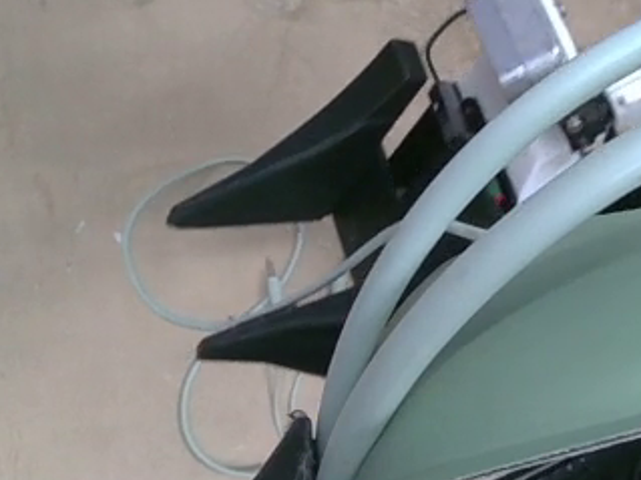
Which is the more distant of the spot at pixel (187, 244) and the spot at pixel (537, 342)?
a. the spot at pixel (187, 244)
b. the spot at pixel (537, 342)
a
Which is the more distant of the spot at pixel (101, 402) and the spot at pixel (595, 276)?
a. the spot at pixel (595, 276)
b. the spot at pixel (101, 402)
b
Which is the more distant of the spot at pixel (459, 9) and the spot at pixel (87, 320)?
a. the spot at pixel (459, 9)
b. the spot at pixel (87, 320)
a
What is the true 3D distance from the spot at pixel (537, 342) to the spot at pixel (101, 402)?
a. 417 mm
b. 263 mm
a
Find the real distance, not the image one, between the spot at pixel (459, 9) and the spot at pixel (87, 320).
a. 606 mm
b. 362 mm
b
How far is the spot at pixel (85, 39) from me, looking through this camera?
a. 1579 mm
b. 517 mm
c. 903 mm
b
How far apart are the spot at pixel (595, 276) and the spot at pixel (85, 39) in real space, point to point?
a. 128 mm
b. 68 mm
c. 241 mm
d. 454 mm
d
